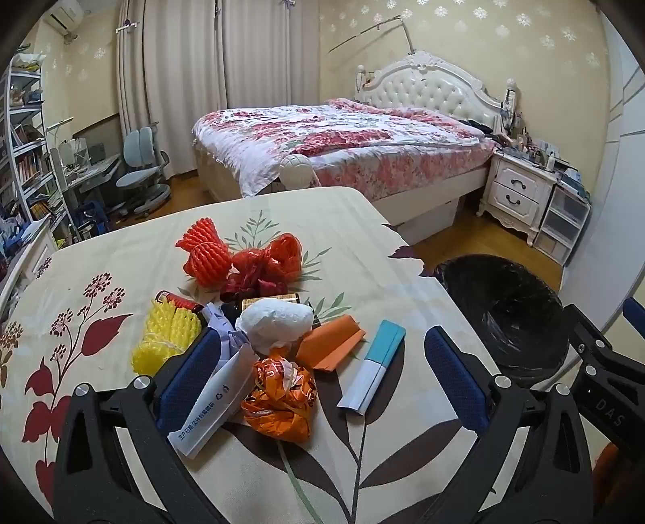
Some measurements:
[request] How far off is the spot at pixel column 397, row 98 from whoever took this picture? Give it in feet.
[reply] 7.1
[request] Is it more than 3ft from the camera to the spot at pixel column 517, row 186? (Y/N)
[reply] Y
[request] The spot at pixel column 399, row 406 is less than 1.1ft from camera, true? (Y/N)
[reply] Y
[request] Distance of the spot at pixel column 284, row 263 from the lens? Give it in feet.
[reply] 0.8
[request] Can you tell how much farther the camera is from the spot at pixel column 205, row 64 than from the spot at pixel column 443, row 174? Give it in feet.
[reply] 2.4
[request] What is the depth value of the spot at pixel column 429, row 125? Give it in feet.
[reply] 4.6
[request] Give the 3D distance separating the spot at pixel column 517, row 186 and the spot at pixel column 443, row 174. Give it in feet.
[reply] 2.6
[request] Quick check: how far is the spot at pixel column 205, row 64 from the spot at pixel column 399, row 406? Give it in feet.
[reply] 10.1
